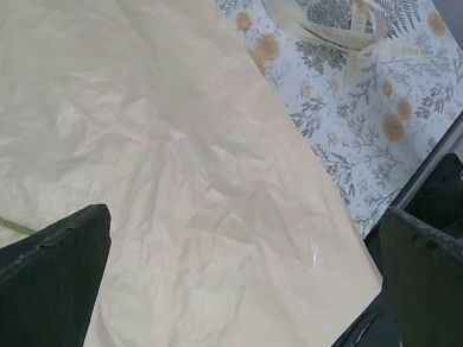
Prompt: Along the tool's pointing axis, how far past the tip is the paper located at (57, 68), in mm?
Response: That'd be 229 mm.

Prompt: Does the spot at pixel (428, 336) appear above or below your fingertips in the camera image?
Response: The spot at pixel (428, 336) appears below the fingertips in the camera image.

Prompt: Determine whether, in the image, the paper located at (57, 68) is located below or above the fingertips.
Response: The paper located at (57, 68) appears above the fingertips in the image.

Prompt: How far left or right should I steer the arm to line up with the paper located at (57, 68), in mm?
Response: Roughly 162 mm left.

